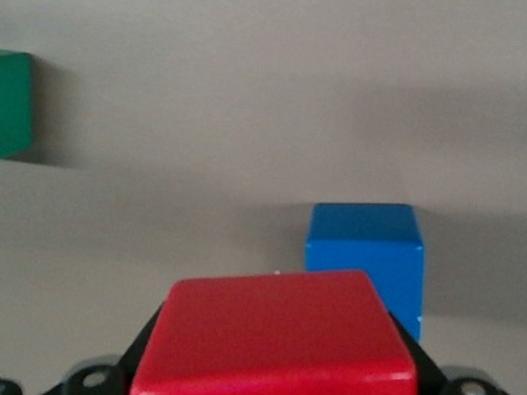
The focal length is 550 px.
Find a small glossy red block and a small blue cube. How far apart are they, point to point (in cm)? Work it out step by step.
Small glossy red block: at (279, 371), depth ~ 10.3 cm
Small blue cube: at (370, 236), depth ~ 23.5 cm
Gap across the image ~ 2.9 cm
Depth gap = 23.5 - 10.3 = 13.2 cm
Total distance = sqrt(gap across the image**2 + depth gap**2) = sqrt(2.9**2 + 13.2**2) = 13.5 cm
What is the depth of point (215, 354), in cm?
11.0
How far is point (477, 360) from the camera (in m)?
0.29
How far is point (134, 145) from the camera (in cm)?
28.0
